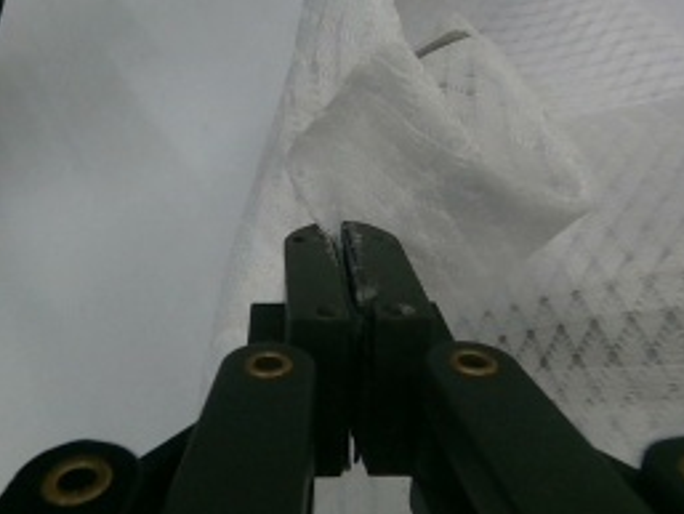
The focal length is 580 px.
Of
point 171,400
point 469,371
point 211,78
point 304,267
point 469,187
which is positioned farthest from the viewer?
point 211,78

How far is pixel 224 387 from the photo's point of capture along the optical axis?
0.07 m

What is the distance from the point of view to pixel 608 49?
7.94 inches

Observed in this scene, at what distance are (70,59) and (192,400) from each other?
0.18 m

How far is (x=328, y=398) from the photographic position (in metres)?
0.08

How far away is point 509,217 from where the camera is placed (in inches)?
5.61

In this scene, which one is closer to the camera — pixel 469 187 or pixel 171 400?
pixel 469 187

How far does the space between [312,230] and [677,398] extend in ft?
0.30

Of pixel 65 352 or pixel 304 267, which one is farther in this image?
pixel 65 352

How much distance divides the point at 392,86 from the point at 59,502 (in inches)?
4.20

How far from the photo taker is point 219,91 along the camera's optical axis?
0.23 meters

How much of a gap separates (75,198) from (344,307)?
0.17 metres

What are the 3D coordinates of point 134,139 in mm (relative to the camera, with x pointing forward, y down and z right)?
(223, -46, -82)

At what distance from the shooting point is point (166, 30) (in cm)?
25.2

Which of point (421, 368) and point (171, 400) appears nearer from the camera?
point (421, 368)

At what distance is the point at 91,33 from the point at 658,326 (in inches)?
10.11

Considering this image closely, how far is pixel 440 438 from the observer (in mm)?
69

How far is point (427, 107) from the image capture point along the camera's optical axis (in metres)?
0.13

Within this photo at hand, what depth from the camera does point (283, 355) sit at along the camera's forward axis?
0.243ft

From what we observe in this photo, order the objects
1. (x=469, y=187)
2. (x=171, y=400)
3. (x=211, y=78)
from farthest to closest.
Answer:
(x=211, y=78) → (x=171, y=400) → (x=469, y=187)

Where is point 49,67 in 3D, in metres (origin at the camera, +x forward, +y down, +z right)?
(0.256, -0.087, -0.135)

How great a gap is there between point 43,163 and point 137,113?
0.04 m

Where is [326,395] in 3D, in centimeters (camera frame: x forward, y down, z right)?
(8.1, 1.9, -0.2)
